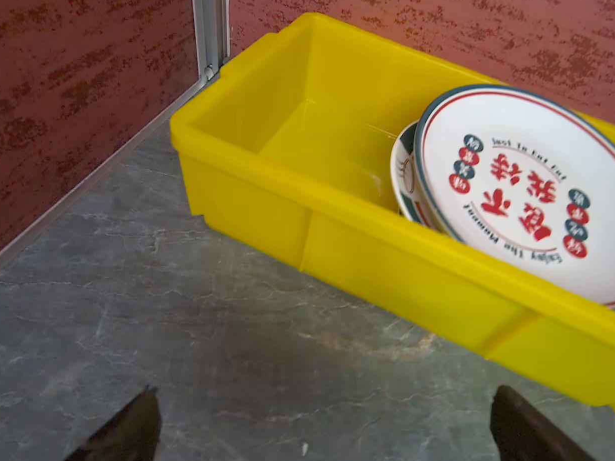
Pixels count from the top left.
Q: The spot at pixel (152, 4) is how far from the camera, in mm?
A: Approximately 365 millimeters.
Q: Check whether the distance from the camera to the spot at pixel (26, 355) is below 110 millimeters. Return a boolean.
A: False
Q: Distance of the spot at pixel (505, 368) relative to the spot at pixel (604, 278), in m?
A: Approximately 0.092 meters.
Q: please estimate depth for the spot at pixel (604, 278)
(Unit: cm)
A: Approximately 22.8 centimeters.
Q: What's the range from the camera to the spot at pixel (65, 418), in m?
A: Approximately 0.203 meters.
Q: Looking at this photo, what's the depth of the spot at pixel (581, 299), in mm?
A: Approximately 177 millimeters.
